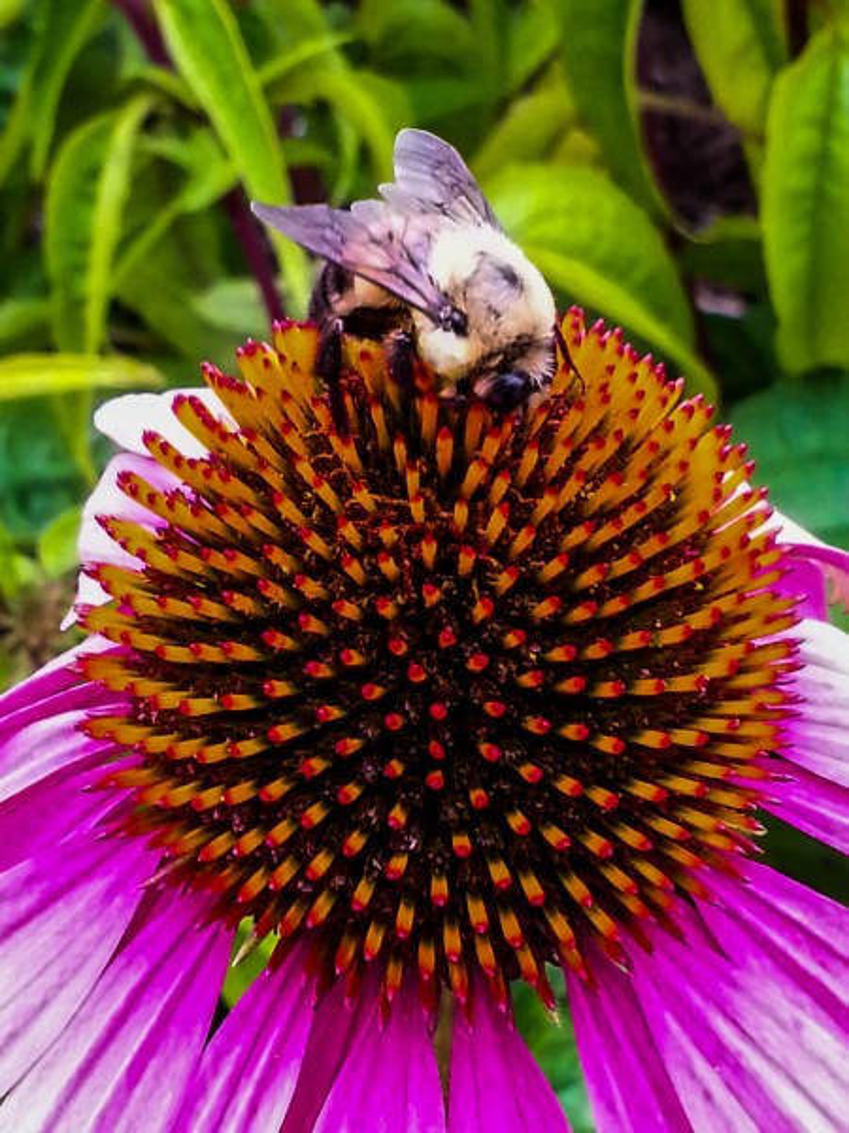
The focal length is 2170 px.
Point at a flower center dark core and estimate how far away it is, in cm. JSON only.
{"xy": [446, 663], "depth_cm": 11.6}
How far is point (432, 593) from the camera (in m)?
0.12
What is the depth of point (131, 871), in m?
0.13
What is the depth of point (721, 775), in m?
0.12
